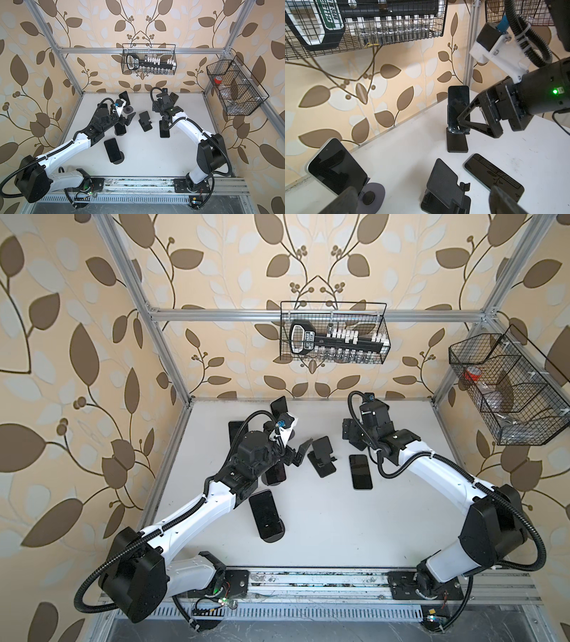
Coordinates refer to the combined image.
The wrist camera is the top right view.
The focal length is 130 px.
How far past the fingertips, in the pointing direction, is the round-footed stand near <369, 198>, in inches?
6.8in
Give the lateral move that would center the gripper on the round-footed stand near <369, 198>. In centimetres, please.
14.3cm left
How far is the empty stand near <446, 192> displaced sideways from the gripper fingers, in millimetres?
48mm right
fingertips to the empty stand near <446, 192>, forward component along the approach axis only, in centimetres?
11.8cm
